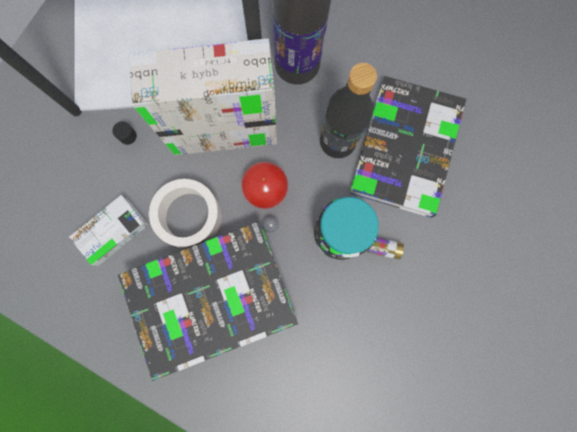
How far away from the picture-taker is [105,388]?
963 millimetres

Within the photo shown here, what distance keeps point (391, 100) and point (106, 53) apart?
47.6 centimetres

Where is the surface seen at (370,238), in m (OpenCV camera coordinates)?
(0.110, 0.031, 0.598)

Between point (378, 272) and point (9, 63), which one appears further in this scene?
point (378, 272)

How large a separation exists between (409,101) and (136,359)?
584mm

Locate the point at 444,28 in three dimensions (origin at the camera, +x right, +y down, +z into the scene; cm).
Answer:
(26.2, -31.7, 75.8)

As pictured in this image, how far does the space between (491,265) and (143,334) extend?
531 mm

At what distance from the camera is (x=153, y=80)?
51.8 cm

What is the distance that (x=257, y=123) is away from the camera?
0.622 meters

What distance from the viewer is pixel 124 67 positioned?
2.410 ft

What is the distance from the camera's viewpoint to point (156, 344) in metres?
0.616

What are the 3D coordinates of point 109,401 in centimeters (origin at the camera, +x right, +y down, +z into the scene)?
(-37.0, 38.5, 91.6)

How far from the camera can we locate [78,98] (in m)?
0.726

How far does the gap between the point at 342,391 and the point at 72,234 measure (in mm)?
471

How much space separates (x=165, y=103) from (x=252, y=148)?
222 mm

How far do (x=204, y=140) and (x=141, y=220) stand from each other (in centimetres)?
15.5

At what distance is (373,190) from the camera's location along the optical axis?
692 millimetres

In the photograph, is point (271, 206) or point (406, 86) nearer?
point (271, 206)

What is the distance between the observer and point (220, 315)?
62.3 centimetres

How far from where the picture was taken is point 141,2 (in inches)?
29.62
